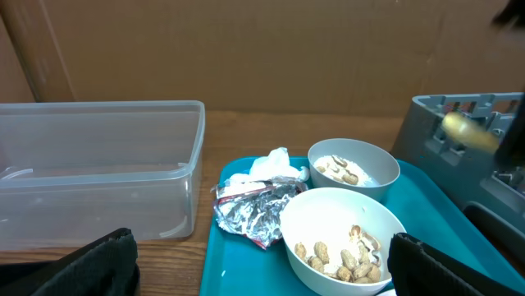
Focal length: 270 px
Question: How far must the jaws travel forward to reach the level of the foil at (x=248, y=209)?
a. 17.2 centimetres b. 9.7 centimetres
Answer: a

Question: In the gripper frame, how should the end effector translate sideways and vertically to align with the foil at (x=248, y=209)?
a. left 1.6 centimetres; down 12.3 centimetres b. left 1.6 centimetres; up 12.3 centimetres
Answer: a

